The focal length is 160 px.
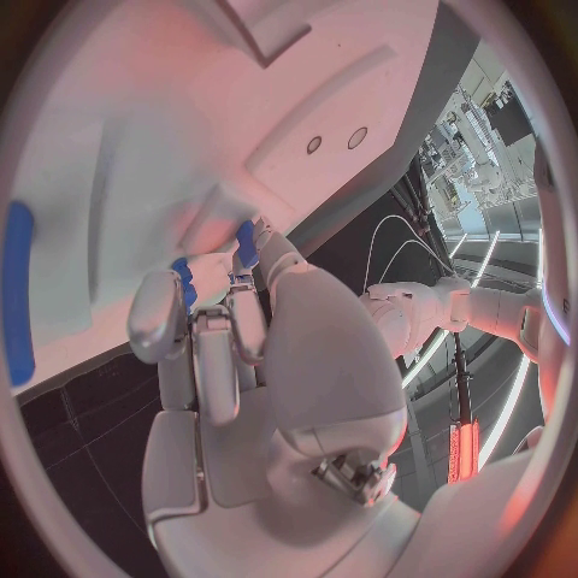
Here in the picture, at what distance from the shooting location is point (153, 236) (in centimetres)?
7.6

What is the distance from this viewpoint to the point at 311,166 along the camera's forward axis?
0.12 metres

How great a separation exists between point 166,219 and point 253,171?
0.06 meters

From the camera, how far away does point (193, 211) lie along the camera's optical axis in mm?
86

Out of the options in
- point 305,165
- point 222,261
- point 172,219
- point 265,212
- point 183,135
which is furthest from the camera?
point 222,261

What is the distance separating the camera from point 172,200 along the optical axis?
2.69 inches

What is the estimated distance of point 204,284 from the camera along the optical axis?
194 millimetres

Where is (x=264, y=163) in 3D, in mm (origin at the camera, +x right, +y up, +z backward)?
(-11, 59, -84)

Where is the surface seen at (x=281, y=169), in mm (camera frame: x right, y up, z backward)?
(-2, 64, -98)

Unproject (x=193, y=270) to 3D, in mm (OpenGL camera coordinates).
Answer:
(-90, 15, -147)

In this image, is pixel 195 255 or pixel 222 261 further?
pixel 222 261

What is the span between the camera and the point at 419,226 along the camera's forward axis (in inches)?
19.91

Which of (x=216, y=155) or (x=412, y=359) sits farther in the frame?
(x=412, y=359)

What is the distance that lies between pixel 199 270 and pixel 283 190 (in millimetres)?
105

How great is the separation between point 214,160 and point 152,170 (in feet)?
0.10

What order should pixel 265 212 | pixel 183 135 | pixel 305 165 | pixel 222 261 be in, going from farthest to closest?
pixel 222 261
pixel 265 212
pixel 305 165
pixel 183 135

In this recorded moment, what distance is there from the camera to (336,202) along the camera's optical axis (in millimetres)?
262

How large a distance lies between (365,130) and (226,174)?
0.390 feet

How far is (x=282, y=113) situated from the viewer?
0.07 metres

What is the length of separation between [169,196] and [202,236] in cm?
4.3

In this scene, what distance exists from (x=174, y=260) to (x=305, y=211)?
0.16 meters

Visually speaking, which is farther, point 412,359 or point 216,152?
point 412,359

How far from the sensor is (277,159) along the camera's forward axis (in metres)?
0.09
